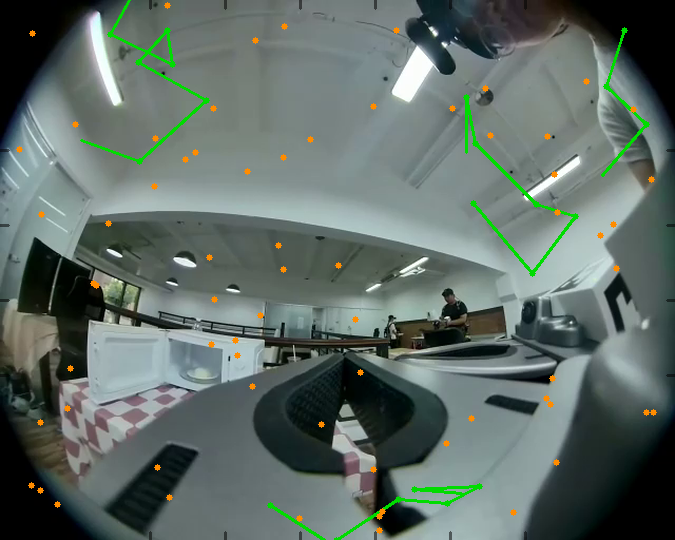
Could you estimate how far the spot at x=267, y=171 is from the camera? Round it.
1.7 metres
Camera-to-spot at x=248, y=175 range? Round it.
1.6 metres
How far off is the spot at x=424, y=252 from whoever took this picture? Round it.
2.1 metres
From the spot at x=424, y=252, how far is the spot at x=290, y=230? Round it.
1.8 metres
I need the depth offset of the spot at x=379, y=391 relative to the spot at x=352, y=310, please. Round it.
-5.2 metres
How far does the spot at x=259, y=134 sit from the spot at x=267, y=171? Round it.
1.0 metres
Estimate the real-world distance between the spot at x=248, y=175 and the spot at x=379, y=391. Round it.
2.3 metres
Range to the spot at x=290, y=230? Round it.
1.7 metres
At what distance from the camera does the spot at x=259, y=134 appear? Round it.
1.9 metres
